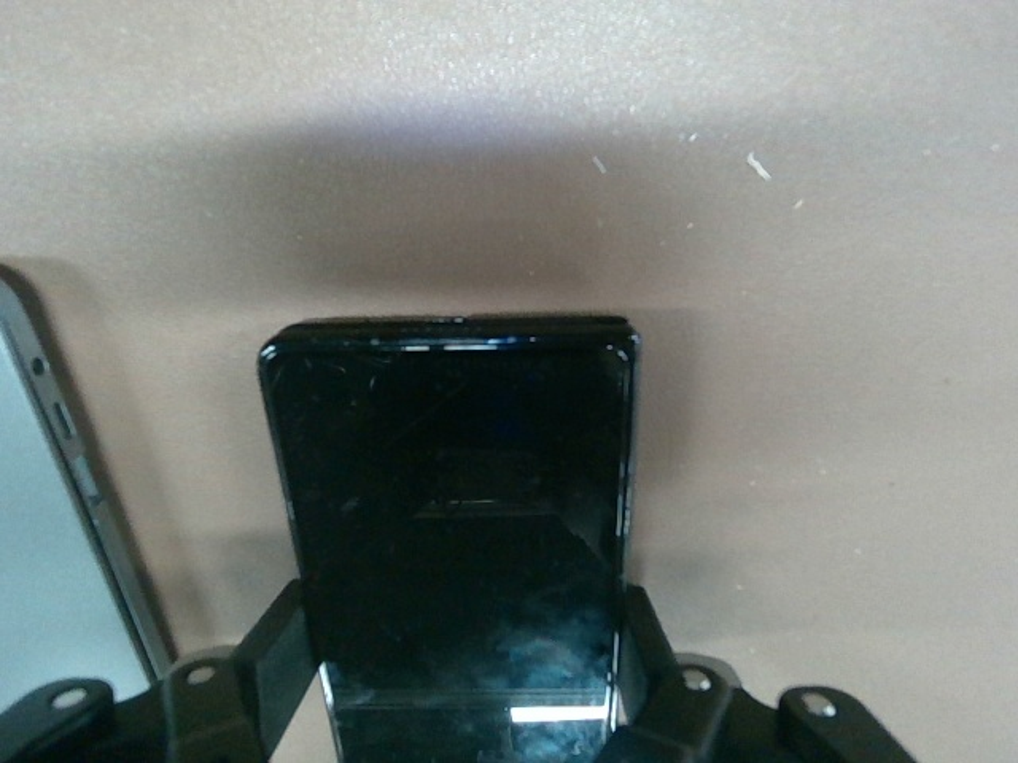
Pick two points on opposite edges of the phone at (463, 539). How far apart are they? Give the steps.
Physical size ≈ 6.7 cm
Edge pixels: (295, 539), (625, 539)
Apparent size = 625 − 295 = 330 px
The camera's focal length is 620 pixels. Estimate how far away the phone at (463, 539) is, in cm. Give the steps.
Distance from the camera = focal length × physical size ÷ apparent size = 620 × 6.7 ÷ 330 = 12.6 cm
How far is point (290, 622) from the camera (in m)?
0.132
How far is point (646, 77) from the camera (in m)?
0.105
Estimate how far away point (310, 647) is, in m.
0.140
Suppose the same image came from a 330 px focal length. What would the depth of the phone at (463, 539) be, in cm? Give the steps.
Distance from the camera = focal length × physical size ÷ apparent size = 330 × 6.7 ÷ 330 = 6.7 cm
